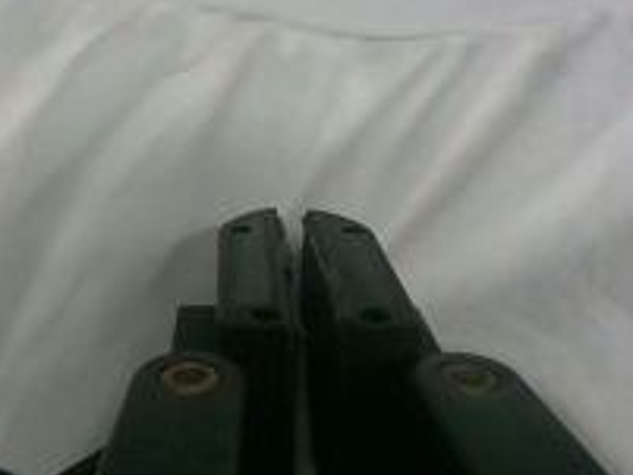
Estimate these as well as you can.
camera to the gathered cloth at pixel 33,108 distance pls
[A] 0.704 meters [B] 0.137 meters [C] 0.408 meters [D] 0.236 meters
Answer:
B
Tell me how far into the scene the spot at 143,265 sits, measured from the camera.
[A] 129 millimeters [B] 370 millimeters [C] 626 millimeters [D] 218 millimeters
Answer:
A
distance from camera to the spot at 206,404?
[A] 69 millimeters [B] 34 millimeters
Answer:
A
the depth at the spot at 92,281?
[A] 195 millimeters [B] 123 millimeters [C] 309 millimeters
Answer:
B
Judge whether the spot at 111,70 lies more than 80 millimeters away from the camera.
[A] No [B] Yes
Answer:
B
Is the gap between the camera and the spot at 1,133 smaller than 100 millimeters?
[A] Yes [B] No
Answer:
B
